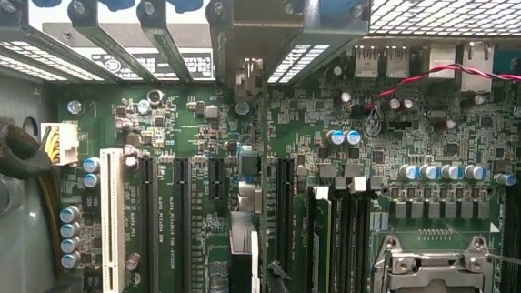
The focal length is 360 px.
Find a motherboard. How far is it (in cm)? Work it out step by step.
Location: (370, 195)
Opposite edges: (61, 174), (506, 214)
Size in the image = √((506 − 61)² + (214 − 174)²) = 447 px
Real size ≈ 27.6 cm
Depth = focal length × real size ÷ size in the image = 360 × 27.6 ÷ 447 = 22.2 cm
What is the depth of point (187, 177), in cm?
21.5
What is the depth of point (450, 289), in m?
0.222
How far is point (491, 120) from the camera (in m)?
0.218
